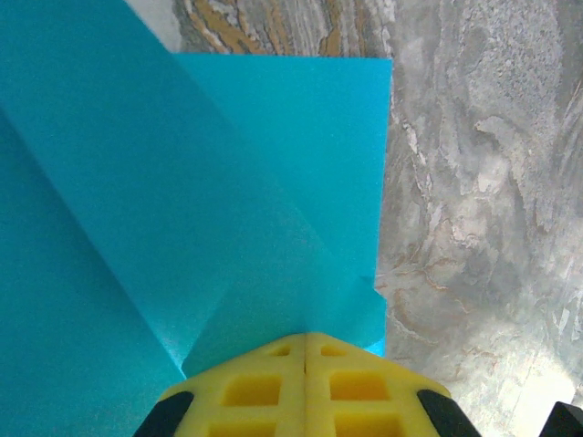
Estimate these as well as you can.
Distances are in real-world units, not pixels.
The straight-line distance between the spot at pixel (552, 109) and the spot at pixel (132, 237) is 17.4 centimetres.
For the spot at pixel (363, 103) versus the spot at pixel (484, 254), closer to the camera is the spot at pixel (363, 103).
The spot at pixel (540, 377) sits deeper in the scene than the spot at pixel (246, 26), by 23.4 centimetres.
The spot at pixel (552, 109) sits 15.1 centimetres from the camera.
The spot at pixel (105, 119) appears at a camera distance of 5.2 centimetres.
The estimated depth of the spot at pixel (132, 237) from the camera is 5.9 centimetres.
